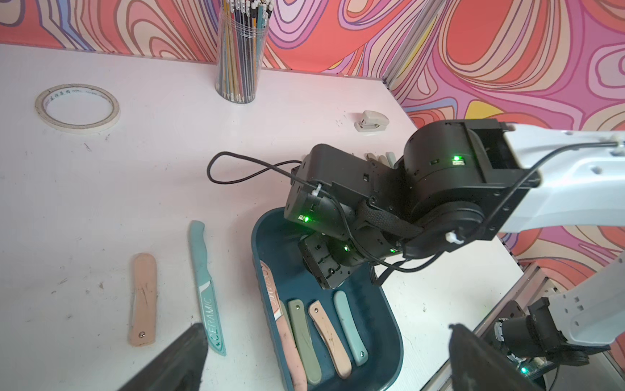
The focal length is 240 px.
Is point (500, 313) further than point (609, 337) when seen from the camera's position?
Yes

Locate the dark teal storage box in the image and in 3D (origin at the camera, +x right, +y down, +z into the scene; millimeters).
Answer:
[391, 324], at (106, 161, 316)

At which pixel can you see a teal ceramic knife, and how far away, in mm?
[205,287], 318 mm

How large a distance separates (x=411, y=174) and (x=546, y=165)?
0.086 metres

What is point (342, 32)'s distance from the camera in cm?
68.2

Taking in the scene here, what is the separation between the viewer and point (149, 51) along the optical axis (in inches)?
20.20

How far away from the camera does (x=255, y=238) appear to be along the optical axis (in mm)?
315

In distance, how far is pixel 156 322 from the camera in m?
0.287

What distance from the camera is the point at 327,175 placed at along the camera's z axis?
18.9 centimetres

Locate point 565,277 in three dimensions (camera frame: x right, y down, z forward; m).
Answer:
(0.641, 0.194, 0.578)

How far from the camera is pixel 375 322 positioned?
0.341 metres

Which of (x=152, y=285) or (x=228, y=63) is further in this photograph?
(x=228, y=63)

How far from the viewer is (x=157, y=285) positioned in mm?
305

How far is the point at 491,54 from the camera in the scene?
24.67 inches

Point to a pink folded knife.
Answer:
(143, 300)

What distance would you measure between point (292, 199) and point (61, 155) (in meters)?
0.355

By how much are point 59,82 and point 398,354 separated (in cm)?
62.2

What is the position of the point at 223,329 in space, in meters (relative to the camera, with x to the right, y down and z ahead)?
(-0.109, 0.156, 0.304)

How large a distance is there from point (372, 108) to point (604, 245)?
2.037ft

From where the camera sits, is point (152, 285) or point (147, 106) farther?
point (147, 106)
